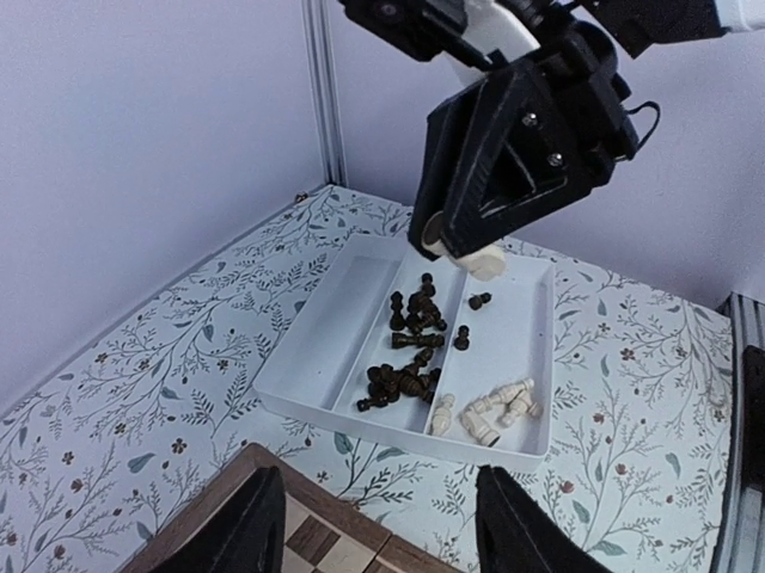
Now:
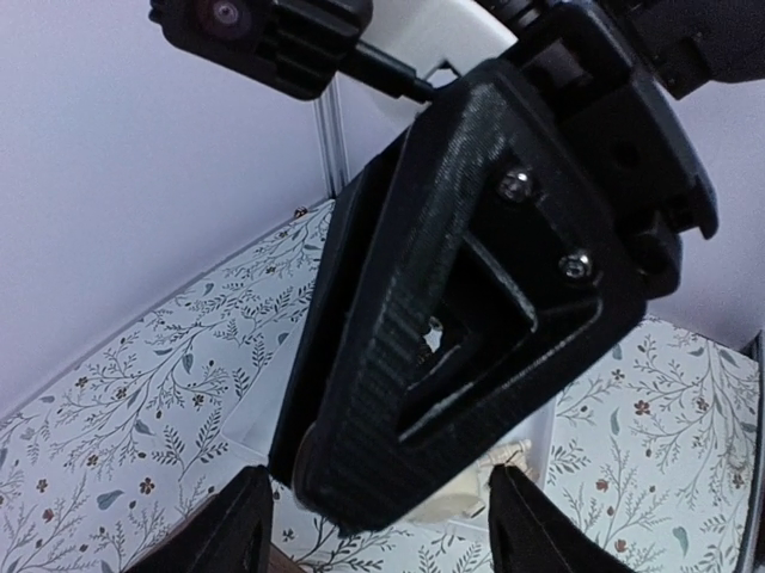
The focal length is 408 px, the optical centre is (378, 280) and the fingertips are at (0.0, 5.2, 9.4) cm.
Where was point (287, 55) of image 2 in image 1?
[419, 38]
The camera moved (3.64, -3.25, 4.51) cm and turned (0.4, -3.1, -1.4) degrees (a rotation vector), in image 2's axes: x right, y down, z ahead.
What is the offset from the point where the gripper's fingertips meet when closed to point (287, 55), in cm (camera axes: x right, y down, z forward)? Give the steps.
Match in image 1: (419, 38)
Lens distortion: too large to triangulate
Depth: about 8.7 cm
Right of the camera: about -2.2 cm
Down from the camera: about -5.5 cm
From the fingertips = (right, down, depth) - fingertips = (-2.2, -5.5, 8.7) - (0.0, 5.2, 9.4) = (-2.2, -10.7, -0.7) cm
If I closed now, would that point be between the fingertips? no
